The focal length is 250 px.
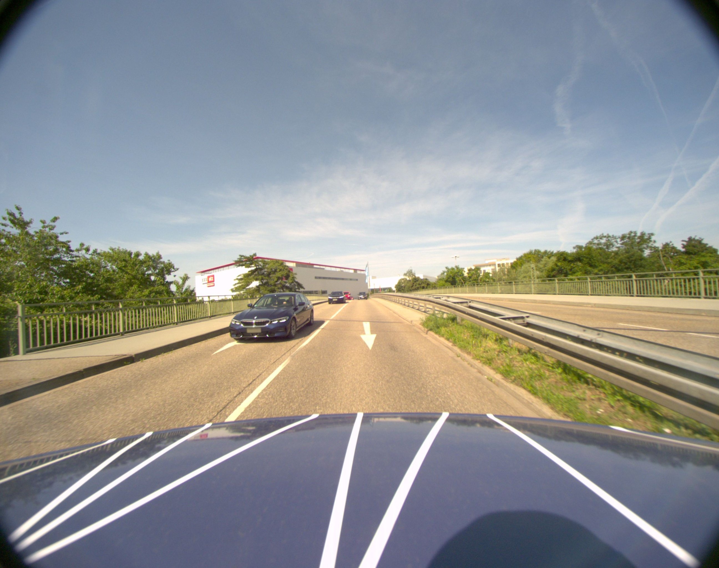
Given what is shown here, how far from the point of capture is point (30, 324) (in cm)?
622

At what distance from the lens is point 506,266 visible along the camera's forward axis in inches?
2734

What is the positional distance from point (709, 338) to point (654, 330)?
1194 mm

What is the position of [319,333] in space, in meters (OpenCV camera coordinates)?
(-1.54, 1.71, 9.29)

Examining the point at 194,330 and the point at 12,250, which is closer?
the point at 194,330

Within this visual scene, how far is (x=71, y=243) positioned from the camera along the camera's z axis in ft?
51.1

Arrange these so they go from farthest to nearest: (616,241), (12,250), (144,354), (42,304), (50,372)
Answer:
(616,241), (12,250), (42,304), (144,354), (50,372)

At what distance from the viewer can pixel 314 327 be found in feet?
35.8

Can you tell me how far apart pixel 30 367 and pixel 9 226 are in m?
14.6

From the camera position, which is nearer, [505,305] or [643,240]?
[505,305]

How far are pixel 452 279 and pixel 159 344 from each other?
46587mm

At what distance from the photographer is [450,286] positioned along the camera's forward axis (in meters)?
47.0

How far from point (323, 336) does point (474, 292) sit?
27.0 meters

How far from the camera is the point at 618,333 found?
725 centimetres

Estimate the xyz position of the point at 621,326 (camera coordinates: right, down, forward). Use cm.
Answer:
(856, 129, 830)

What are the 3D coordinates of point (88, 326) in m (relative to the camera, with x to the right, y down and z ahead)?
(-9.31, 1.37, 8.64)

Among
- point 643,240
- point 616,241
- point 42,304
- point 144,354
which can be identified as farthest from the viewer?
point 616,241

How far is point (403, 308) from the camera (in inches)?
648

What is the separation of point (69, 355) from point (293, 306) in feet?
18.9

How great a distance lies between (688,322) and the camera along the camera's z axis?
8.40m

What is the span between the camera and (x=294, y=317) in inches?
320

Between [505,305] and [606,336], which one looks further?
[505,305]

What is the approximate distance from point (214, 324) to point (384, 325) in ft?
25.3
